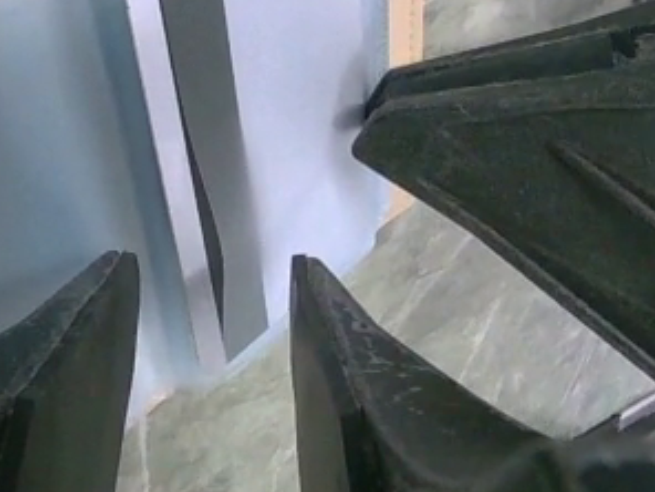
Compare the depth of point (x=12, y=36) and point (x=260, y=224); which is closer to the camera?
I'd say point (x=12, y=36).
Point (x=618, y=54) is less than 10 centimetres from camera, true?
Nope
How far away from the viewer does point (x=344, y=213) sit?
Roughly 20.2 centimetres from the viewpoint.
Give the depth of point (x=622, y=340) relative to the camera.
It's 16.6 centimetres away.
